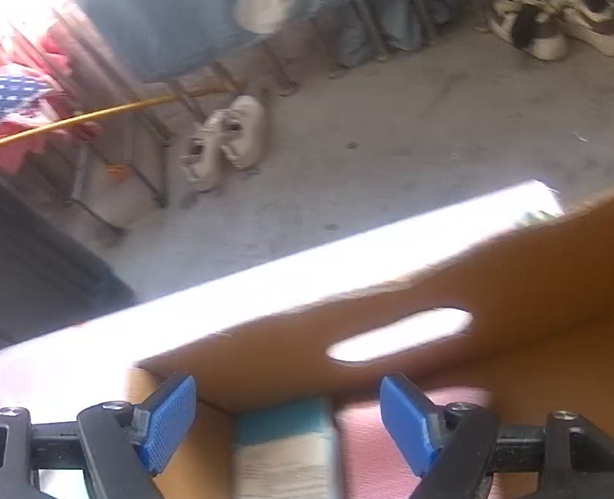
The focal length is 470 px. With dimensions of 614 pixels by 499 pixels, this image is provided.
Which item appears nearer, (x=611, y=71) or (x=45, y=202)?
(x=611, y=71)

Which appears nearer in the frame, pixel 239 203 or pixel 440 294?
pixel 440 294

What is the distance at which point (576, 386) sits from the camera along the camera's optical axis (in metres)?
0.23

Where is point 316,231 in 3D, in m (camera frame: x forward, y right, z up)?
(1.036, 0.021, 0.041)

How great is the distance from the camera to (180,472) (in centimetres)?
23.1

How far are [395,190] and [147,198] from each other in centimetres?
79.2

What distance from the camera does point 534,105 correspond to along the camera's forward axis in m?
0.95

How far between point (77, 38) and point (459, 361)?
147.3cm

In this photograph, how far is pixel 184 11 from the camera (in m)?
1.11

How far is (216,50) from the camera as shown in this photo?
1.21 m

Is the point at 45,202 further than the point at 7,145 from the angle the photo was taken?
Yes

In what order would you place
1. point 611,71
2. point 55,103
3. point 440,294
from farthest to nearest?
1. point 55,103
2. point 611,71
3. point 440,294

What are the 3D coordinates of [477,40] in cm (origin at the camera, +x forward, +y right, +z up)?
(115.2, 47.0, 57.7)

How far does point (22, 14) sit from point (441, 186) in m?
1.39

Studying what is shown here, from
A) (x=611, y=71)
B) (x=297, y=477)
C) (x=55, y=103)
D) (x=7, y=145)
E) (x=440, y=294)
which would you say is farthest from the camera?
(x=55, y=103)

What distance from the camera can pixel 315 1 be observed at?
1.10 meters

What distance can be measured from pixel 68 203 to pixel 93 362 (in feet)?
4.14

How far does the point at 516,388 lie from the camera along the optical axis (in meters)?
0.25

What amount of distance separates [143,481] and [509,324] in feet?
0.73

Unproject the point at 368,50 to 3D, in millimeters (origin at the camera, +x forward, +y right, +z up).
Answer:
(1270, 179, 572)

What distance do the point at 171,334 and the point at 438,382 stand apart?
0.24 meters

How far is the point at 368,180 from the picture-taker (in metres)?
1.05

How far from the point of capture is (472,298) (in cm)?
21.8
